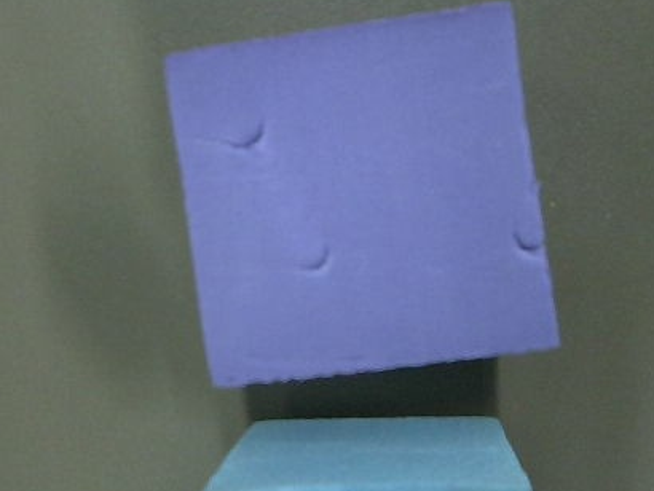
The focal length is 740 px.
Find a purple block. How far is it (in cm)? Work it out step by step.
Pixel: (361, 184)
Edge pixels: (189, 223), (533, 173)
Apparent size = √((533 − 189)² + (223 − 173)²) = 348 px
Physical size ≈ 6.0 cm
Distance from the camera = focal length × physical size ÷ apparent size = 740 × 6.0 ÷ 348 = 12.8 cm
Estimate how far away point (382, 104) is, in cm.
12.7
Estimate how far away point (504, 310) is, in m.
0.126
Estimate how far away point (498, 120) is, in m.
0.126
